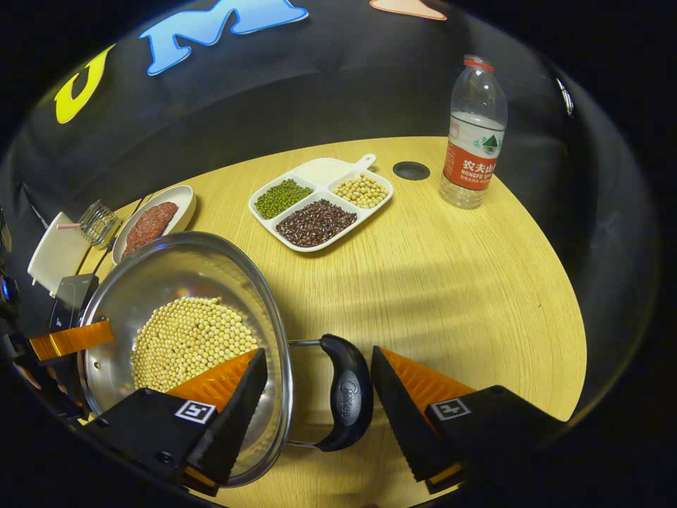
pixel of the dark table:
Can't see any dark table
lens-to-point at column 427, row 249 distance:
222mm
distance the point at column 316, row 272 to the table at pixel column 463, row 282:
145mm
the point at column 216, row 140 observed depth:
394mm
